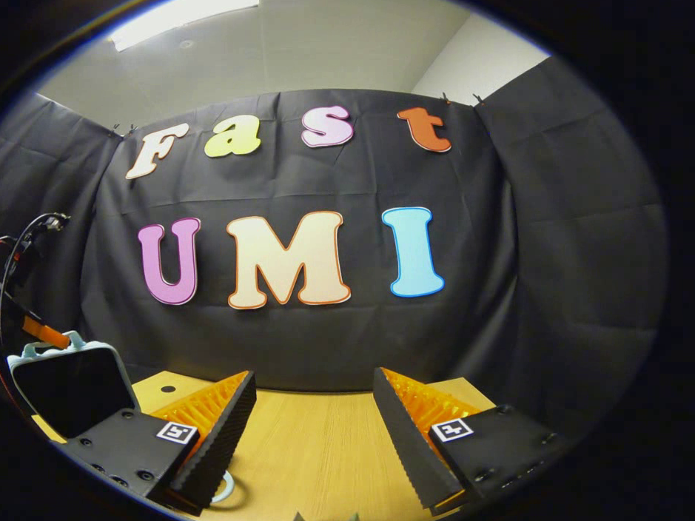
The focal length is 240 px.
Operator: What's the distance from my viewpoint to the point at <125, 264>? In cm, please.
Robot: About 60.0 cm.
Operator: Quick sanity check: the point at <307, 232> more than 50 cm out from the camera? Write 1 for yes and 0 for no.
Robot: 1
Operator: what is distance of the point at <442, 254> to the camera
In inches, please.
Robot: About 28.2 in.
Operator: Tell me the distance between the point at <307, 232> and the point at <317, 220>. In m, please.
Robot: About 0.053 m.
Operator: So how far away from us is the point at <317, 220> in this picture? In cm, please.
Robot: About 70.4 cm.
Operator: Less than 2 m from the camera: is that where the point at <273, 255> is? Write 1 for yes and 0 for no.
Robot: 1
